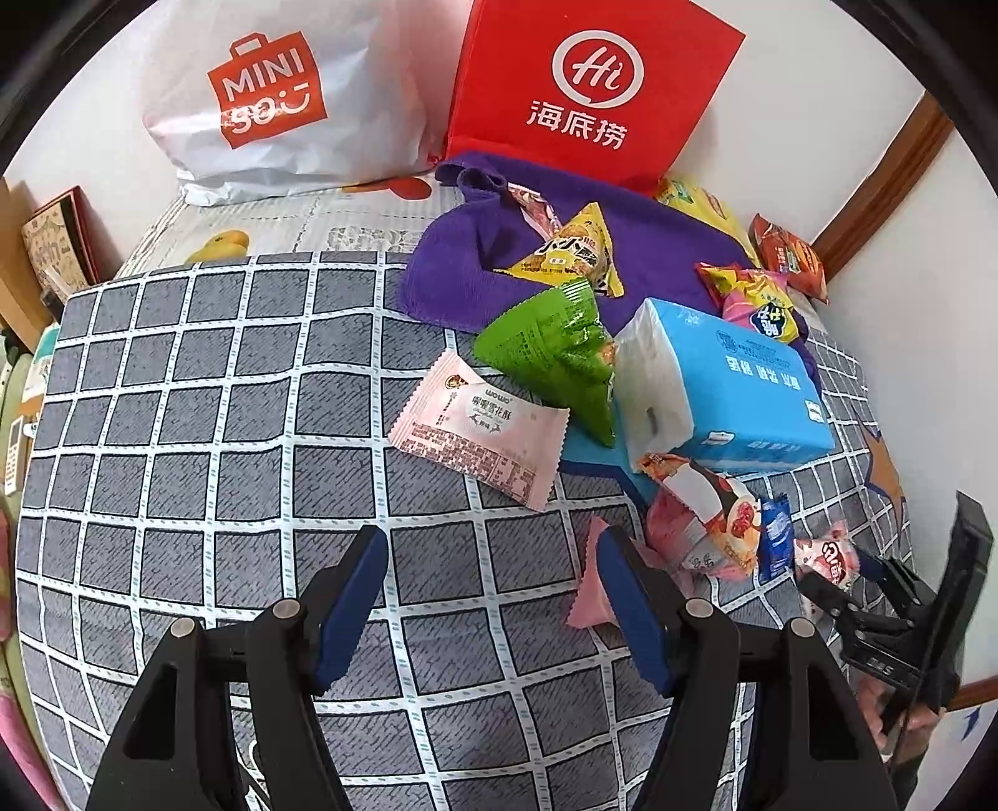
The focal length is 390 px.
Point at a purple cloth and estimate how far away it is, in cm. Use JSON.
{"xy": [448, 286], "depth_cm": 19.6}
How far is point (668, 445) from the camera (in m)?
0.17
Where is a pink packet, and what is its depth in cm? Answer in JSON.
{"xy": [462, 423], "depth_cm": 17.2}
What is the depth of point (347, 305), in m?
0.20
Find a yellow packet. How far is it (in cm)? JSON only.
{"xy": [580, 249], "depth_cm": 20.4}
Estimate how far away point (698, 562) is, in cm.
13.9
